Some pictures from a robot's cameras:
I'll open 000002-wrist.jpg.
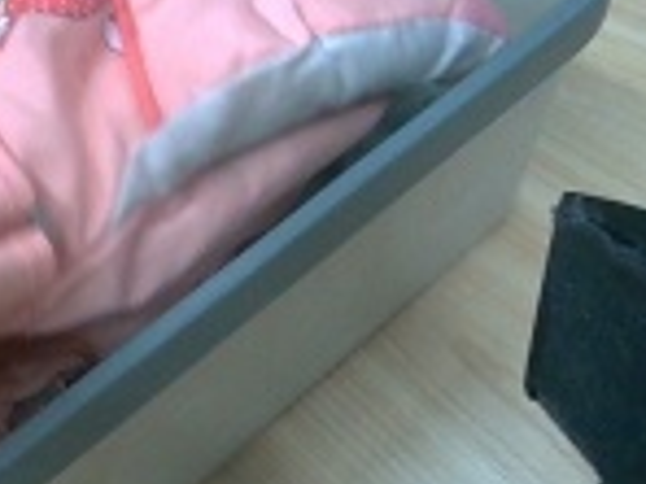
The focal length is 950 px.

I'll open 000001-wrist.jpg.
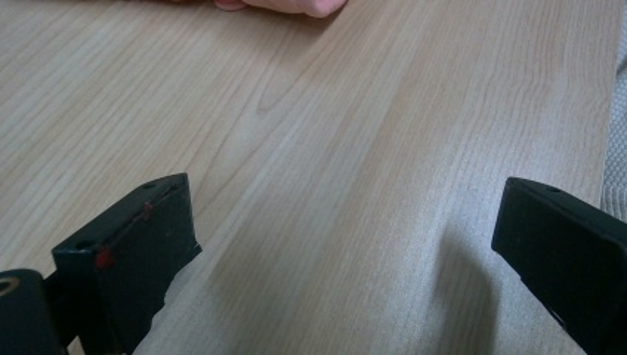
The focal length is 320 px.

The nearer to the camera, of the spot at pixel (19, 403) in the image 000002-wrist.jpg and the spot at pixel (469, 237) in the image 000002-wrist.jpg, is the spot at pixel (19, 403) in the image 000002-wrist.jpg.
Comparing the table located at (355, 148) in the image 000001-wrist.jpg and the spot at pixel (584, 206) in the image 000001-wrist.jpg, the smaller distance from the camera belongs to the spot at pixel (584, 206) in the image 000001-wrist.jpg.
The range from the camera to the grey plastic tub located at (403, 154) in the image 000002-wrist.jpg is 19 cm.
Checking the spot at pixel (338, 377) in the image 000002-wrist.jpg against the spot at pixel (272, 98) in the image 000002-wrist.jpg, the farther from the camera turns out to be the spot at pixel (338, 377) in the image 000002-wrist.jpg.
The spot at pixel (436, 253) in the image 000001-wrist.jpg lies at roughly 10 cm from the camera.
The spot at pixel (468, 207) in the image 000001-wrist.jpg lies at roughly 11 cm from the camera.
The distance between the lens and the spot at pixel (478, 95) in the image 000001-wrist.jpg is 13 cm.
